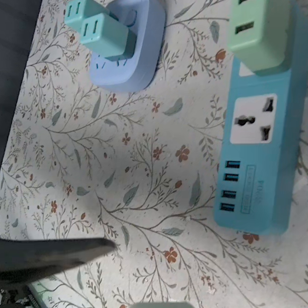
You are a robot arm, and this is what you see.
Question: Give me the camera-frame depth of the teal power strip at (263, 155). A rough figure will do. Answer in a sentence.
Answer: From the viewpoint of this photo, the teal power strip at (263, 155) is 22 cm away.

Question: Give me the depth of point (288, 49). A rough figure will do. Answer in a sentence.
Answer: From the viewpoint of this photo, point (288, 49) is 22 cm away.

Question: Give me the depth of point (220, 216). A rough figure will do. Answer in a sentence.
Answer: From the viewpoint of this photo, point (220, 216) is 24 cm away.

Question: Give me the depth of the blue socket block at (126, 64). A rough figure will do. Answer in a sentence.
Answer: From the viewpoint of this photo, the blue socket block at (126, 64) is 36 cm away.

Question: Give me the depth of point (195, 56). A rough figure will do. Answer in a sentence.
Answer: From the viewpoint of this photo, point (195, 56) is 33 cm away.

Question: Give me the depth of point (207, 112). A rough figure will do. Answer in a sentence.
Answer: From the viewpoint of this photo, point (207, 112) is 30 cm away.

